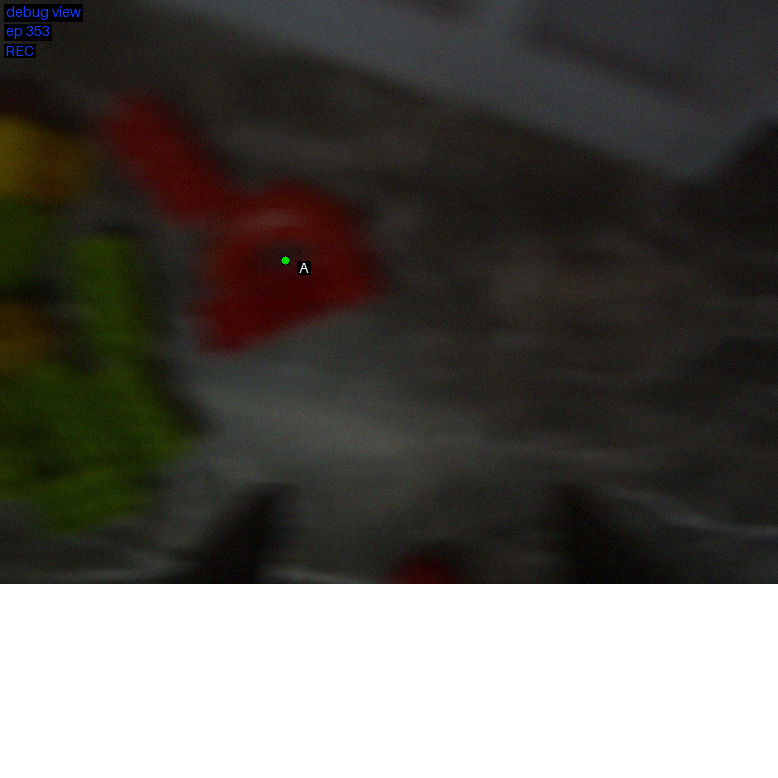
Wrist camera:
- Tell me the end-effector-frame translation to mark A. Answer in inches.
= left: 3.1, up: 0.4, forward: 5.4
